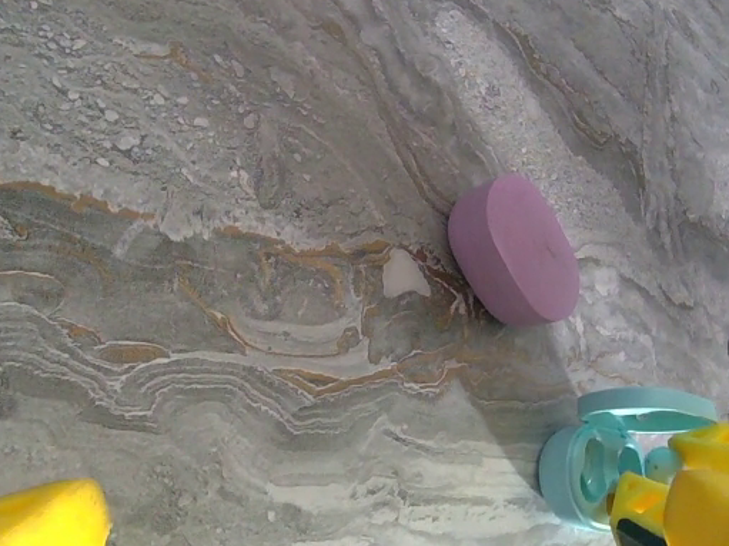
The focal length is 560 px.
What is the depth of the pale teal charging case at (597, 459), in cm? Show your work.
Real size ≈ 6.2 cm
Endpoints: (551, 505), (669, 389)
Apparent size = sqrt((669 - 551)^2 + (505 - 389)^2) = 165 px
Distance from the camera = focal length * real size / apparent size = 560 * 6.2 / 165 = 21.0 cm
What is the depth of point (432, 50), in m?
0.23
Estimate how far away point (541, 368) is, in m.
0.23
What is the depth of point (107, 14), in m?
0.15
